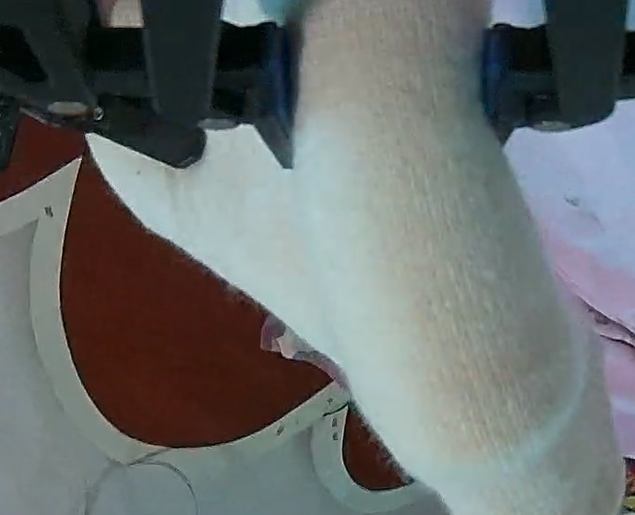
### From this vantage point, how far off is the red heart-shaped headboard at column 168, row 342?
Around 1183 millimetres.

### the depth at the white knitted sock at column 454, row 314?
Looks like 111 millimetres.

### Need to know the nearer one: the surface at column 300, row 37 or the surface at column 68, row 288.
I'd say the surface at column 300, row 37.

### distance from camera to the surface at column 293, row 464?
Close to 1403 millimetres.

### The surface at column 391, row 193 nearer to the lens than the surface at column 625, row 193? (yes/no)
yes

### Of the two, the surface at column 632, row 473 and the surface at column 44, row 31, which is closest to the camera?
the surface at column 44, row 31

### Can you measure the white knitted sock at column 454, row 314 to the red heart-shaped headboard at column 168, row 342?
They're about 1118 millimetres apart.

